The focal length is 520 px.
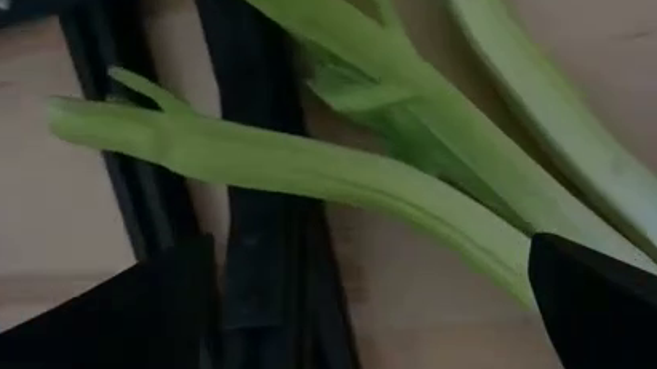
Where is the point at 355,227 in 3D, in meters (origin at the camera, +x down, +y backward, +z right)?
(0.017, -0.209, 0.011)

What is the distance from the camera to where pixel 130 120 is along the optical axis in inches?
5.64

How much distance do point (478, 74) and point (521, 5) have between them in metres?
0.03

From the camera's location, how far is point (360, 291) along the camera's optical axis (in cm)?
21.8

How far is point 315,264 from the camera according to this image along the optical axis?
194 mm

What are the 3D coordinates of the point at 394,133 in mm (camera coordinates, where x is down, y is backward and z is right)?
(-15, -152, 19)

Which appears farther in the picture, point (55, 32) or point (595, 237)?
point (55, 32)

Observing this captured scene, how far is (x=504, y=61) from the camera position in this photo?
0.15 metres

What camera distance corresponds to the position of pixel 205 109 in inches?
8.23

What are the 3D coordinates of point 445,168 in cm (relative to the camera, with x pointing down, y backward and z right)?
(-0.5, -15.5, 3.5)

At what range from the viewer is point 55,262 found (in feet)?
0.81

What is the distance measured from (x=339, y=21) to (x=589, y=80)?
9.4cm

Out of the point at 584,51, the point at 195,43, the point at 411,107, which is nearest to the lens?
the point at 411,107

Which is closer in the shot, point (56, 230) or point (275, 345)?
point (275, 345)

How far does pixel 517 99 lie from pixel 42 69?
0.634 ft

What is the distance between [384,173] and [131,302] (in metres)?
0.09

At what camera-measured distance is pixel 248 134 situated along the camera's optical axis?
0.488ft

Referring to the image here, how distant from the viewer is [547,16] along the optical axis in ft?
0.56

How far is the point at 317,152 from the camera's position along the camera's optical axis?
150mm

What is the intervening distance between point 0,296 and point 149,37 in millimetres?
160

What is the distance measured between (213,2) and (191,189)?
0.265ft

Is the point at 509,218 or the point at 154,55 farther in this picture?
the point at 154,55

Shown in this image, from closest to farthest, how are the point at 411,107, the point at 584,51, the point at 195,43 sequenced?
the point at 411,107 < the point at 584,51 < the point at 195,43
